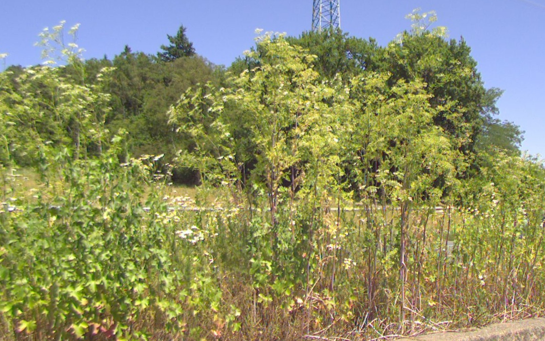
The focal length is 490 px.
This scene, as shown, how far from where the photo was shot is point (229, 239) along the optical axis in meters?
2.78

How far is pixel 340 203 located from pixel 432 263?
1.10m

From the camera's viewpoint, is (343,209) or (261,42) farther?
(343,209)

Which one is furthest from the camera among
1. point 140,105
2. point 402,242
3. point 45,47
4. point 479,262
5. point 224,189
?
point 140,105

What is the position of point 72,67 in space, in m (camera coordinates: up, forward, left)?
(0.50, 2.63, 1.01)

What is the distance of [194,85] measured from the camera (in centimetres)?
286

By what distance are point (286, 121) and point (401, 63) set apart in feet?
2.63

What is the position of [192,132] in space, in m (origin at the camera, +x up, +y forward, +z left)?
(0.25, 3.47, 0.55)

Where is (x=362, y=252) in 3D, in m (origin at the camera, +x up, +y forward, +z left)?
(-0.47, 2.88, -0.54)

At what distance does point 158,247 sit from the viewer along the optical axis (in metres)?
2.78

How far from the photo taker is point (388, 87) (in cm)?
280

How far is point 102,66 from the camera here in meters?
2.50

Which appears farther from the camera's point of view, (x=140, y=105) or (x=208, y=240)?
(x=140, y=105)

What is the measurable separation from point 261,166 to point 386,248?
118 cm

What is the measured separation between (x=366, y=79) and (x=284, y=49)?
0.65m

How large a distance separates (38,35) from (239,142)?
1151 mm

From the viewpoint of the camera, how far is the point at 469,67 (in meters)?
2.68

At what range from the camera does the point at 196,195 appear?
122 inches

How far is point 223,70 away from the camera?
8.66 feet

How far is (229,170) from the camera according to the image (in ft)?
9.51

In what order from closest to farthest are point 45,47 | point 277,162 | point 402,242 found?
point 277,162 < point 45,47 < point 402,242

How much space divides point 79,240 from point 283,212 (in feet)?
3.10

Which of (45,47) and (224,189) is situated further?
(224,189)
